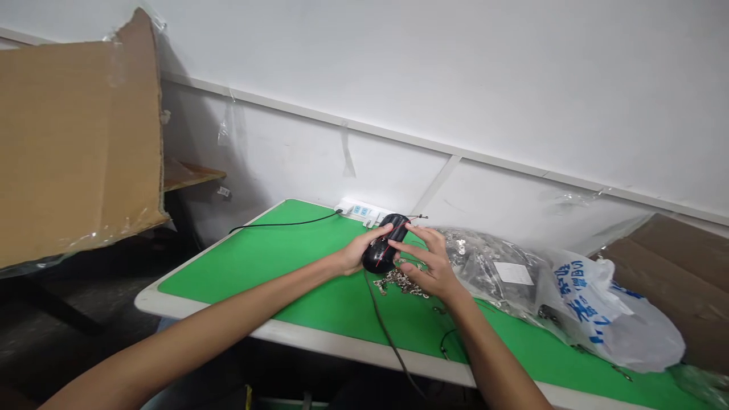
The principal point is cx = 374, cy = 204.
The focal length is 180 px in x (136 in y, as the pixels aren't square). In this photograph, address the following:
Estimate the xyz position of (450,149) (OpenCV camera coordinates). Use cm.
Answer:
(18.6, -17.8, 43.9)

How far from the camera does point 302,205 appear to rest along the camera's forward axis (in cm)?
56.0

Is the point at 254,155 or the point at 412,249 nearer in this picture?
the point at 412,249

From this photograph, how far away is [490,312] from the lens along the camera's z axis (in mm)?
392

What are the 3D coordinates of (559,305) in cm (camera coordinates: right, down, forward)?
(35.7, 26.1, 34.6)

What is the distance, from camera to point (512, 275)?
1.406 feet

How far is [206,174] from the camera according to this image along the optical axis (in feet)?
1.757

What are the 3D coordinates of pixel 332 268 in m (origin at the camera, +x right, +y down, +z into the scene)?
(-0.069, 0.137, 0.288)

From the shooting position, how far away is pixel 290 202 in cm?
55.4

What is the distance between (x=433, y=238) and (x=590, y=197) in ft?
1.723

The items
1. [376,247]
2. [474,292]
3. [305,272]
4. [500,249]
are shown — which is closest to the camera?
[305,272]

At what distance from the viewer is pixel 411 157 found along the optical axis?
1.543 ft

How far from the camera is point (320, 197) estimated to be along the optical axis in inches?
23.73

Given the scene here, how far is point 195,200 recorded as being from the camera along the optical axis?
69.7cm

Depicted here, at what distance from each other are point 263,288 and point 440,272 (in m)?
0.262

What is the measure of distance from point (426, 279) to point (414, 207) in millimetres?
326

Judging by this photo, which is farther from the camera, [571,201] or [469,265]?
[571,201]

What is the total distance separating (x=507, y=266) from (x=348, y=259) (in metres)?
0.410

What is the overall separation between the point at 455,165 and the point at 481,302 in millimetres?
428

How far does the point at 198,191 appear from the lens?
2.154 ft

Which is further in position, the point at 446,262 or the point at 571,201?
the point at 571,201

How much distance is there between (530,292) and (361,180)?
22.45 inches

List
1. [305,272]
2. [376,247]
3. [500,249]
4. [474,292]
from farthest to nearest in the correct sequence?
[500,249] > [474,292] > [376,247] > [305,272]
